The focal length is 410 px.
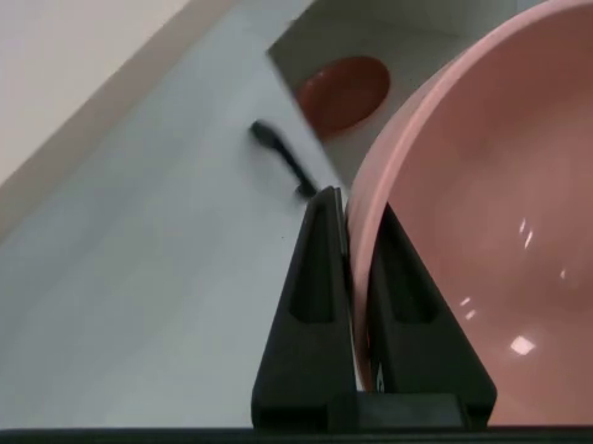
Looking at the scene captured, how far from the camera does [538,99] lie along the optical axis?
0.139m

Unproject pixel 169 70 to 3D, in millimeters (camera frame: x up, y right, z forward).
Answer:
(93, -77, 260)

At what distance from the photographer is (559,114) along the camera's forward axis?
5.66 inches

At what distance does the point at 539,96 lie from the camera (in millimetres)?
138

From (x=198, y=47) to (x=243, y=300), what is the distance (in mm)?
228

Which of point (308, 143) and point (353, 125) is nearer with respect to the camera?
point (308, 143)

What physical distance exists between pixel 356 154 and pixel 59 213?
0.446 m

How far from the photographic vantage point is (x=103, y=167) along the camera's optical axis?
0.845 ft

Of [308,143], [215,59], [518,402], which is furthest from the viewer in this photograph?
[308,143]

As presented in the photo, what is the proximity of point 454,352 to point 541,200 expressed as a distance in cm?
11.8

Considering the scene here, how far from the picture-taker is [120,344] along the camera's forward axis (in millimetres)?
323

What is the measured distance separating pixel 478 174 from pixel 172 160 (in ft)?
0.671

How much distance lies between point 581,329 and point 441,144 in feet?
0.321

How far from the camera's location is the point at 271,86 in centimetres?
31.7

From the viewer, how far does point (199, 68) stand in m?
0.272

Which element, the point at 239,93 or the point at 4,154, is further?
the point at 239,93

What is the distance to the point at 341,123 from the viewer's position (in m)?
0.654

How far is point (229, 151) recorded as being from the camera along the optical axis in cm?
31.5

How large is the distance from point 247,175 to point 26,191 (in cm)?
15.1

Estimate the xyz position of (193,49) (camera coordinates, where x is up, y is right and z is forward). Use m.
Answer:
(0.108, -0.064, 0.265)

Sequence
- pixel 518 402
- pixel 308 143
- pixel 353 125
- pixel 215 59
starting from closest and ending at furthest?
pixel 518 402 → pixel 215 59 → pixel 308 143 → pixel 353 125

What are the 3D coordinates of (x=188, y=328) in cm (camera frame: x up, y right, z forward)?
(-9.4, -9.4, 36.4)

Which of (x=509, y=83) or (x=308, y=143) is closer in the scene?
(x=509, y=83)
